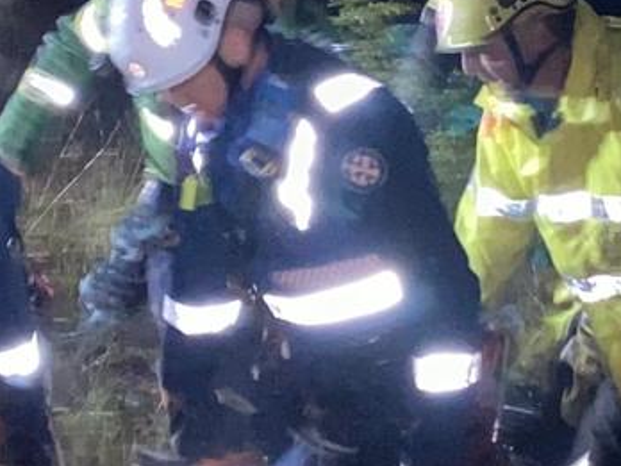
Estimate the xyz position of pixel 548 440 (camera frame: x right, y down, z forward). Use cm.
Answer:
(65, 57, 470)

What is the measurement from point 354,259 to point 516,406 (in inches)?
46.3

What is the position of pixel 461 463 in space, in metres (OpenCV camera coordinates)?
(0.37, 0.56, 4.16)

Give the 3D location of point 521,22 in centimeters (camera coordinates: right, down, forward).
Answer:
(50, -49, 409)

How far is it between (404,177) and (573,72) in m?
0.64

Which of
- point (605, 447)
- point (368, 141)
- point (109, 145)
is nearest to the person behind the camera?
point (368, 141)

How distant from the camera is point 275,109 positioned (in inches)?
149

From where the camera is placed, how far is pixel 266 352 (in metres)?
4.24

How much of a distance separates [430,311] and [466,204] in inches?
30.9

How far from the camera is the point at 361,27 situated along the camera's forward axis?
5.14 meters

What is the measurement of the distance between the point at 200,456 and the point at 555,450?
99 centimetres

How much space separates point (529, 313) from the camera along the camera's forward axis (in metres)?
4.82

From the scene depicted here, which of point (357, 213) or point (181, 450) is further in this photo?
point (181, 450)

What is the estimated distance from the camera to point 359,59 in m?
5.06

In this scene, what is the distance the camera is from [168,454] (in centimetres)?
480

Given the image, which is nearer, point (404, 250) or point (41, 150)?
point (404, 250)

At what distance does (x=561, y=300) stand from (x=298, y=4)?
1271 mm

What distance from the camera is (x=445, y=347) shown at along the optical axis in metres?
3.88

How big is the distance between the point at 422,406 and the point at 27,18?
7.70 feet

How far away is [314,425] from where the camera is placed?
3992 millimetres

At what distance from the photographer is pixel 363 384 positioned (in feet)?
12.8

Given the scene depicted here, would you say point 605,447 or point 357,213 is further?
point 605,447

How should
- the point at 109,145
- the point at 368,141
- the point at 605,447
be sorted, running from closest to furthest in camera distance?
the point at 368,141
the point at 605,447
the point at 109,145
